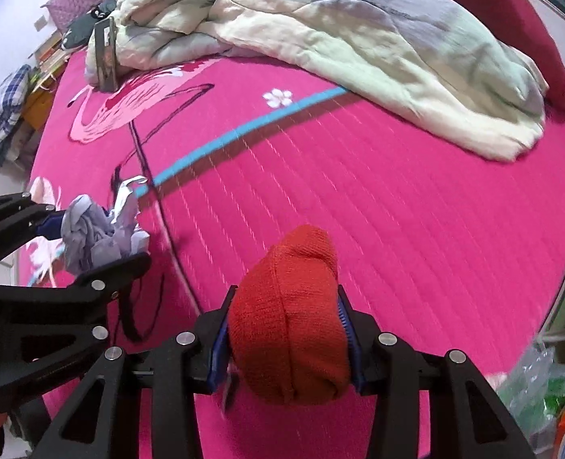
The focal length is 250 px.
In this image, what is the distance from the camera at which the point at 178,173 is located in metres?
0.209

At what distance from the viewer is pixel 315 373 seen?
0.226 feet

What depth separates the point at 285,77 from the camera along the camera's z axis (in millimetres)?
252

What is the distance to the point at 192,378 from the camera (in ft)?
0.197

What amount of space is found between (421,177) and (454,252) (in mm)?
67

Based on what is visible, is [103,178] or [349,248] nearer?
[349,248]

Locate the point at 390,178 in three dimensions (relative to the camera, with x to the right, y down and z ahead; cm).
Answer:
(8.6, -4.1, 18.1)

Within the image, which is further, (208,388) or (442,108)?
(442,108)

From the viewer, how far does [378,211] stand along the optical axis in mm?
171

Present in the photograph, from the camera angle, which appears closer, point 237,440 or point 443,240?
point 237,440

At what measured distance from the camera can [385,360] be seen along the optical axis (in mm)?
65

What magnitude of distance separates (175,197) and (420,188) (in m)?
0.204

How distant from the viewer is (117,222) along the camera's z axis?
119 mm

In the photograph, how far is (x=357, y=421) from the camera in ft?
0.396

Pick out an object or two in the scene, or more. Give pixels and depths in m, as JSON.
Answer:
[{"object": "red knit hat", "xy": [290, 321], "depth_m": 0.074}, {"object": "bed", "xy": [411, 209], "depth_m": 0.169}]

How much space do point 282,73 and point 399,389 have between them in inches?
12.30

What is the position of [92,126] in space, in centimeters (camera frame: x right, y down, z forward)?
(-31.2, -16.9, 29.1)

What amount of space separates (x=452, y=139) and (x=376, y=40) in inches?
4.94
